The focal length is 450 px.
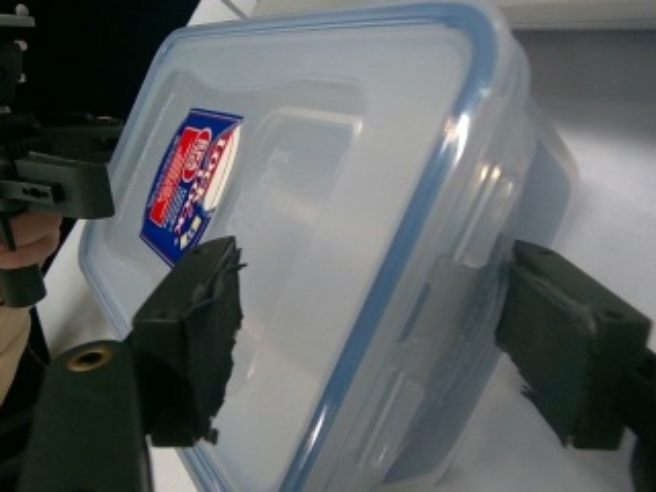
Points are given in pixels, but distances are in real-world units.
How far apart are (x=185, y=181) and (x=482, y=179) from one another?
4.65 inches

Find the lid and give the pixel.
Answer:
(326, 206)

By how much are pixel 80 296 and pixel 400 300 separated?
368 mm

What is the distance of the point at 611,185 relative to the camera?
130 millimetres

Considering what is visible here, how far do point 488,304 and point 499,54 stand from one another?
0.049m

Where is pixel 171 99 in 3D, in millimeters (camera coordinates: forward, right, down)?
(199, -70, -66)

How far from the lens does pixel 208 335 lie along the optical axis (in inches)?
2.94

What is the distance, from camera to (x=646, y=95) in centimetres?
13.2

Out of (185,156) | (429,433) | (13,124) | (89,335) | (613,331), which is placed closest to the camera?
(613,331)

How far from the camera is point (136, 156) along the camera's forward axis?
208 mm

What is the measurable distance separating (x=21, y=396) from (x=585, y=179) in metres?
0.429

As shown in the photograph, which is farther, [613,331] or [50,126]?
[50,126]

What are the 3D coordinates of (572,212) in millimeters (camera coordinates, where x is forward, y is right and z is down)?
(134, 74, -10)

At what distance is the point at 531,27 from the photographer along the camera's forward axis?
16.6 cm

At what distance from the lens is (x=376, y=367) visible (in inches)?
3.52

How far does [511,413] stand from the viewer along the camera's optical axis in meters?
0.127

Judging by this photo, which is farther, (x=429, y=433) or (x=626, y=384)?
(x=429, y=433)

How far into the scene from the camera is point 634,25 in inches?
5.46
